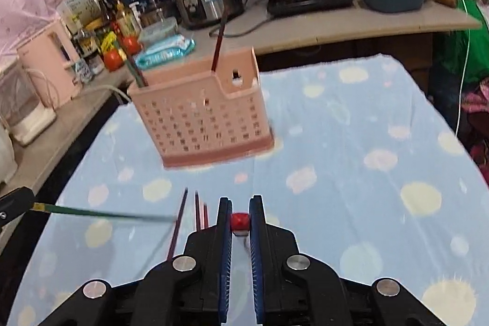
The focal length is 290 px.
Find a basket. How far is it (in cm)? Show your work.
Location: (199, 115)
Opposite edges: (145, 125), (263, 97)
Span in pixels = √((263 − 145)² + (125 − 97)²) = 121 px
Real span ≈ 18.1 cm
Distance = focal length × real span / span in pixels = 290 × 18.1 / 121 = 43.4 cm
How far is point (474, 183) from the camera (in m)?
0.279
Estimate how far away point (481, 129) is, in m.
0.683
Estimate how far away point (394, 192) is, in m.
0.312
